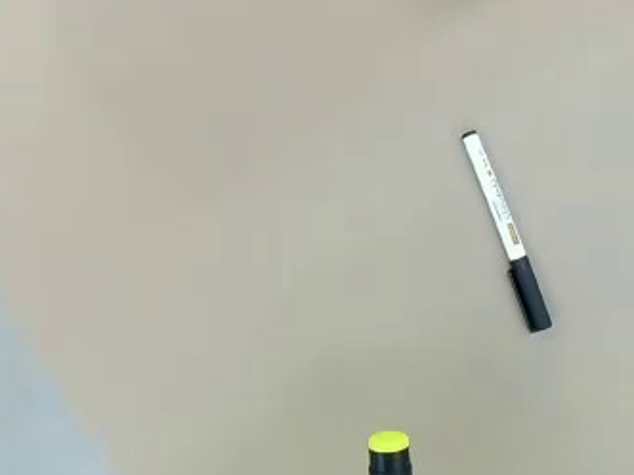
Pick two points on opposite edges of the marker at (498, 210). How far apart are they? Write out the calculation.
True size: about 13.7 cm
Endpoints: (470, 131), (541, 329)
Size in the image = sqrt((541 - 470)^2 + (329 - 131)^2) = 210 px
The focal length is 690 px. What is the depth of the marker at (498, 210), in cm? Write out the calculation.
Distance from the camera = focal length * true size / size in the image = 690 * 13.7 / 210 = 45.0 cm
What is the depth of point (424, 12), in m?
0.427
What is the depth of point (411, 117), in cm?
43.8
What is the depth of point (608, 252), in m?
0.441
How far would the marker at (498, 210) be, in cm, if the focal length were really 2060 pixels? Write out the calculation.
Distance from the camera = focal length * true size / size in the image = 2060 * 13.7 / 210 = 134.4 cm
